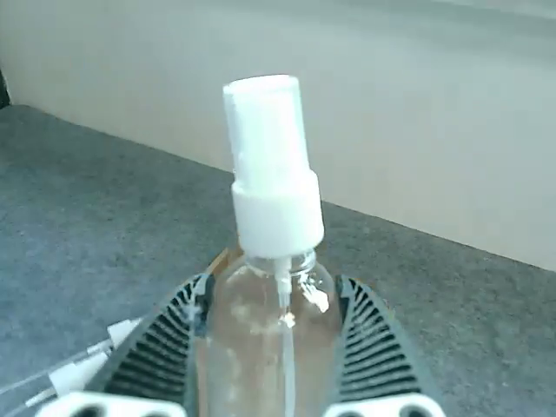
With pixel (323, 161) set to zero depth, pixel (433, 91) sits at -8.6 cm.
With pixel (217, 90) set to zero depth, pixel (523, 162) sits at -10.1 cm.
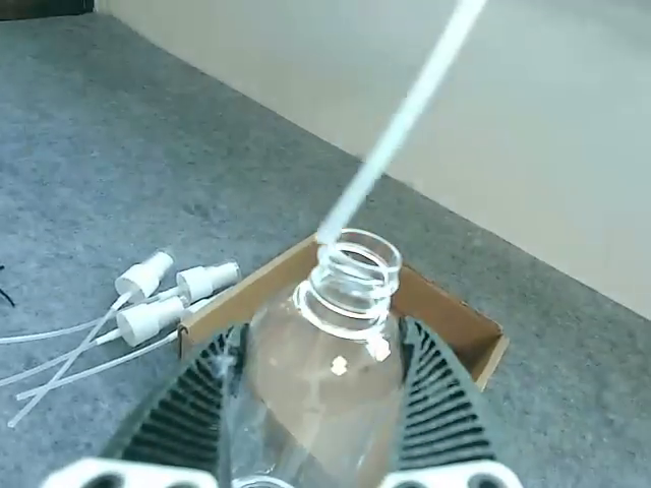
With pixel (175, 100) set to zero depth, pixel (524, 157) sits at -9.5 cm.
